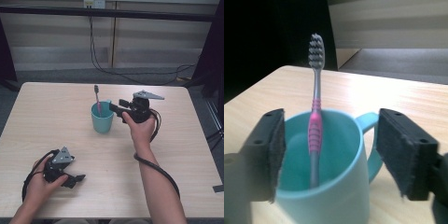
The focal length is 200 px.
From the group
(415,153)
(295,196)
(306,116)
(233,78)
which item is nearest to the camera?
(415,153)

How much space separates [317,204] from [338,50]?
6.041ft

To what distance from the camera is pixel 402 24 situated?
138.2 centimetres

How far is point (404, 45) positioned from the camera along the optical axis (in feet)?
4.788

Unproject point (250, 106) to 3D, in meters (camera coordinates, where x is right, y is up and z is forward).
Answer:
(-0.190, 0.012, 0.434)

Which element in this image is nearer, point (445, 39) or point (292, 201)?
point (292, 201)

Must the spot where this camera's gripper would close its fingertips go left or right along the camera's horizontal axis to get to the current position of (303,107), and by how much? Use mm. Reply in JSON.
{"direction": "left", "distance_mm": 57}

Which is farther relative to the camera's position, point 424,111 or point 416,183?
point 424,111

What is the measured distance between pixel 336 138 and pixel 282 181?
6.3 cm

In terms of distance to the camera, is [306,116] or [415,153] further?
[306,116]

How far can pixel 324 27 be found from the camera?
1583mm

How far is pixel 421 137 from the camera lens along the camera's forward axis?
0.078 metres

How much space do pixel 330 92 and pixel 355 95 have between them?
0.177 feet

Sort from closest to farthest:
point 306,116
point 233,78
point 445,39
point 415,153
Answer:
point 415,153 < point 306,116 < point 233,78 < point 445,39

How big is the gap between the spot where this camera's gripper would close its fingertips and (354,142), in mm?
65

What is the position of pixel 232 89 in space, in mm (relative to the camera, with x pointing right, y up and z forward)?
(-659, 140, 1217)

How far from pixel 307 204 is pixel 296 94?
32.3 centimetres

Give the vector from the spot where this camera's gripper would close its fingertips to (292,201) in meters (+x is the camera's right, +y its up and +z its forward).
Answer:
(-0.022, -0.048, 0.007)

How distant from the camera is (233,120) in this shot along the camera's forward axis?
40.8cm

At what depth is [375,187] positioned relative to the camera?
0.224 metres

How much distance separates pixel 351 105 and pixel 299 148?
0.561ft

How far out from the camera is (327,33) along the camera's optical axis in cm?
162.8

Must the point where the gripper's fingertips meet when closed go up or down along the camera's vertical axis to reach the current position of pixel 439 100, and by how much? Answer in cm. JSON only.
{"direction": "up", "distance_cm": 2.3}

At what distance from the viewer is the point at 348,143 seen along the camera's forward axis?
182 mm

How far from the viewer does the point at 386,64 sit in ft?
5.883

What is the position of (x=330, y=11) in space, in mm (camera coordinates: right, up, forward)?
(-44, 798, 1610)

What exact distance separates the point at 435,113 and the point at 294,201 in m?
0.240
